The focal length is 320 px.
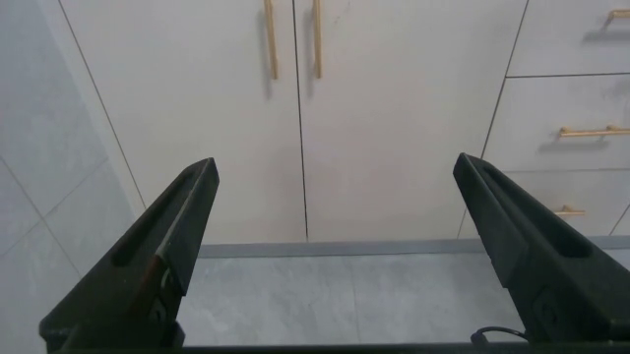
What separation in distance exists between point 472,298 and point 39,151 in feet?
3.212

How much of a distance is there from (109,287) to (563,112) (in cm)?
80.1

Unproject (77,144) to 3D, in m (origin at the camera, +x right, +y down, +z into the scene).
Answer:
(-0.443, -0.071, 0.592)

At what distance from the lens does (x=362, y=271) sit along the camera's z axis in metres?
0.884

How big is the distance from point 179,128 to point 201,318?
18.63 inches

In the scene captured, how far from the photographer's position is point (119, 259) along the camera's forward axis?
7.6 centimetres

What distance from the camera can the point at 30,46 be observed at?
1.628 ft

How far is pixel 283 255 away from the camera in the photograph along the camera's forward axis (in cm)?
92.2

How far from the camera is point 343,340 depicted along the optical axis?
2.437 feet

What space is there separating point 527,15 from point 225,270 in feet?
2.909

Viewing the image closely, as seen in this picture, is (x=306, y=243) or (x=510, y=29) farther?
(x=306, y=243)

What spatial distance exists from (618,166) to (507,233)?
90.2cm

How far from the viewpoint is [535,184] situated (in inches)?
28.95

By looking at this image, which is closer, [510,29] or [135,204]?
[510,29]

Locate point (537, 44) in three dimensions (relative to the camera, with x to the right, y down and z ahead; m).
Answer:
(0.397, -0.241, 0.548)

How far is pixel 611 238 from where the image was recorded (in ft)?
2.830

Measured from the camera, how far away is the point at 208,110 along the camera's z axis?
24.36 inches

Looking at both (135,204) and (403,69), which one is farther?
(135,204)

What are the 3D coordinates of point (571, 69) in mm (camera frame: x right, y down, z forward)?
(480, -208, 575)

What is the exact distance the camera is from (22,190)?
481mm

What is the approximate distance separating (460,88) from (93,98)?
699 millimetres
